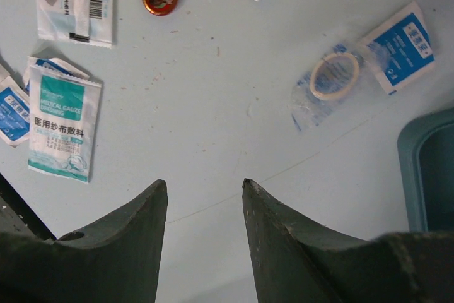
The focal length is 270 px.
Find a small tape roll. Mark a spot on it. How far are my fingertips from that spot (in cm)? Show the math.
Where the fingertips would meet: pixel (204, 183), depth: about 14.9 cm
Small tape roll: pixel (326, 97), depth: about 20.1 cm
Ahead = object depth - fingertip depth = 20.1 - 14.9 = 5.2 cm
Right of the fingertips: about 9.1 cm
Down from the fingertips: about -5.8 cm
Straight-line distance = sqrt(ahead^2 + right^2 + down^2) = sqrt(5.2^2 + 9.1^2 + (-5.8)^2) = 12.0 cm
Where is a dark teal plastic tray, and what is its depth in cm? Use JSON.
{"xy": [432, 151], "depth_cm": 22.9}
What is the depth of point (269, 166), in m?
0.25
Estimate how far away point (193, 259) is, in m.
0.29
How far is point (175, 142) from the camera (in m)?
0.24
